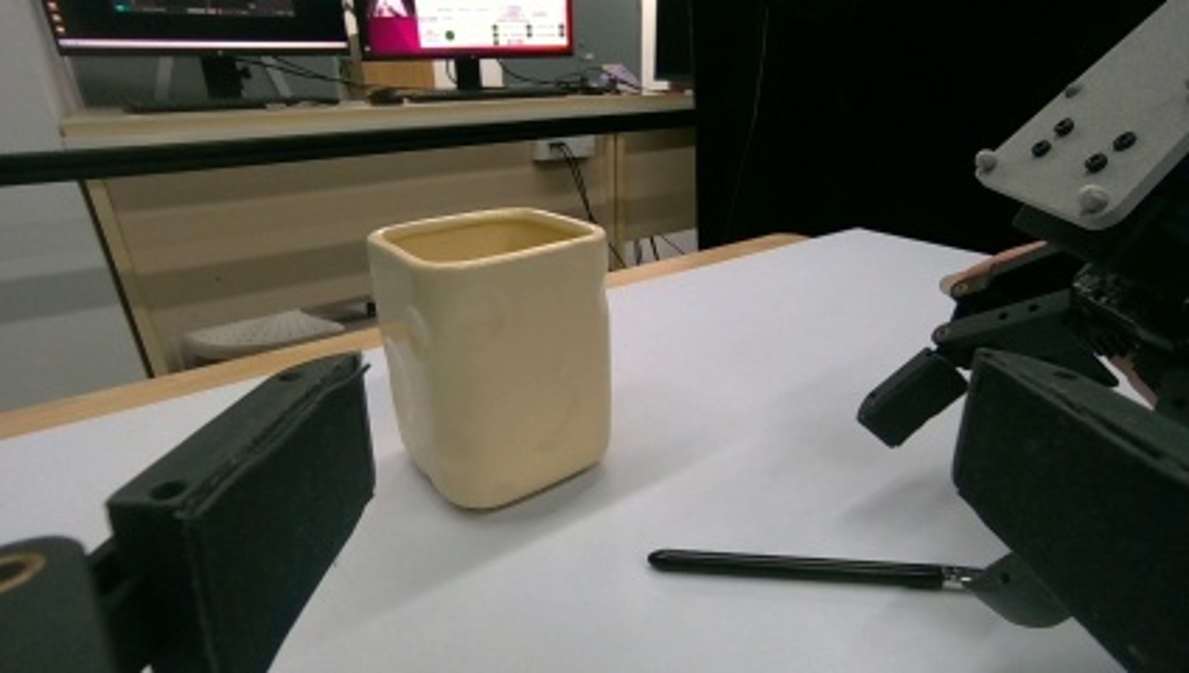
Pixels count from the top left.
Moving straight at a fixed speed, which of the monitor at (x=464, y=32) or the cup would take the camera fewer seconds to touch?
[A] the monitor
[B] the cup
B

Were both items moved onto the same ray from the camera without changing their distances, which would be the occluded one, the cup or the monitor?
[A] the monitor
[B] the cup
A

